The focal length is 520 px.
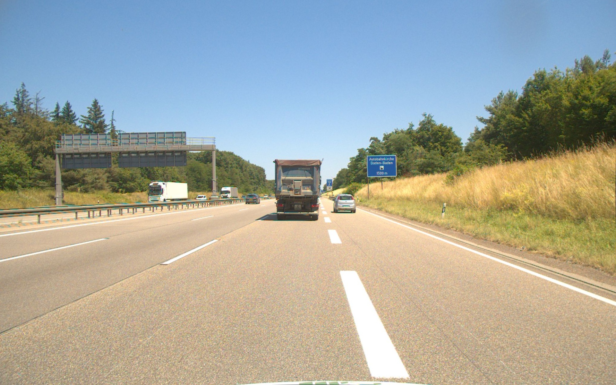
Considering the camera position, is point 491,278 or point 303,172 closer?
point 491,278

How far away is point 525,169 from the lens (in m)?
24.4

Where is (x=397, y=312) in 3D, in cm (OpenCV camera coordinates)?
(110, 152, 670)

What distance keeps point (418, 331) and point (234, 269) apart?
5516 mm

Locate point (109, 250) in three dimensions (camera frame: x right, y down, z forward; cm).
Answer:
(-551, 157, 1404)

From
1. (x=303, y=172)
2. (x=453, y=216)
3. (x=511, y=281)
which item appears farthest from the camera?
(x=303, y=172)

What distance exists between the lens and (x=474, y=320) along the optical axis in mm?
6400

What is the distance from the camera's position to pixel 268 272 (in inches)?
398

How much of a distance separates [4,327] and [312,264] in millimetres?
6476

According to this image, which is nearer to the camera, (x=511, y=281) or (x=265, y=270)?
(x=511, y=281)

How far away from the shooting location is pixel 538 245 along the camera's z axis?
1364 centimetres

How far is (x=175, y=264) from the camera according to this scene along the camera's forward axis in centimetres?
1116

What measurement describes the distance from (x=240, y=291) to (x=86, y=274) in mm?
3581

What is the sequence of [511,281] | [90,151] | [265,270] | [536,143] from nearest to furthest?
1. [511,281]
2. [265,270]
3. [536,143]
4. [90,151]

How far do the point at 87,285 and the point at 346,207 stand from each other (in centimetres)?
3286

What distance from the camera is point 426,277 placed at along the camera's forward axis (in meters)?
9.62

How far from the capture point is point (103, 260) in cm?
1194

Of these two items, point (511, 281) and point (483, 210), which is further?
point (483, 210)

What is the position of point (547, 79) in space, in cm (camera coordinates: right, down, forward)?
(2596, -1161, 5736)

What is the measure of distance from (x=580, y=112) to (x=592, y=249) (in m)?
35.3

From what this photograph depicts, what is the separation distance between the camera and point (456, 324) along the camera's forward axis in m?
6.14

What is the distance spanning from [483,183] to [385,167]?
43497 millimetres

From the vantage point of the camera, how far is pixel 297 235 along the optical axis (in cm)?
1960
